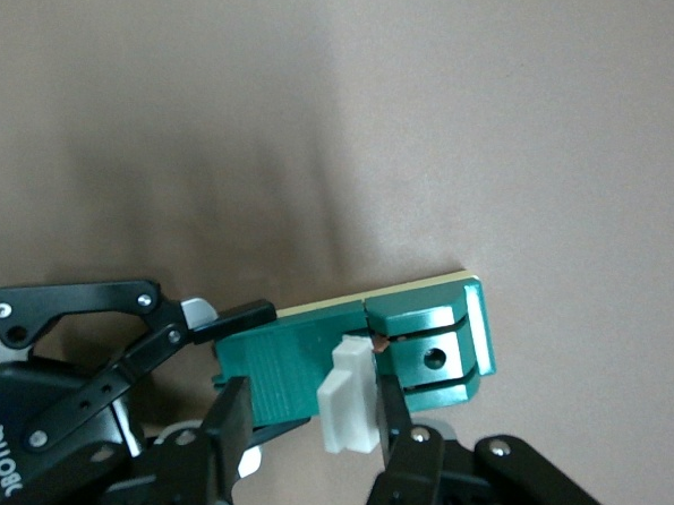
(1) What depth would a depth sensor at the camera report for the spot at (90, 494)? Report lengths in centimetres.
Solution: ~9.8 centimeters
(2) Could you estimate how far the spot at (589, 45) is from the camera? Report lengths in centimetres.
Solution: ~20.7 centimeters
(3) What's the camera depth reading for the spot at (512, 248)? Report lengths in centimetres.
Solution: ~21.6 centimeters
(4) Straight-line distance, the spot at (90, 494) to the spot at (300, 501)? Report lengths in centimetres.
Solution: ~15.7 centimeters
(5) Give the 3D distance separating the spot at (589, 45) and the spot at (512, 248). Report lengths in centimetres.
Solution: ~10.3 centimeters
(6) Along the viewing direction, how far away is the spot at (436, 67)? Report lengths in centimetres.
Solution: ~20.9 centimeters
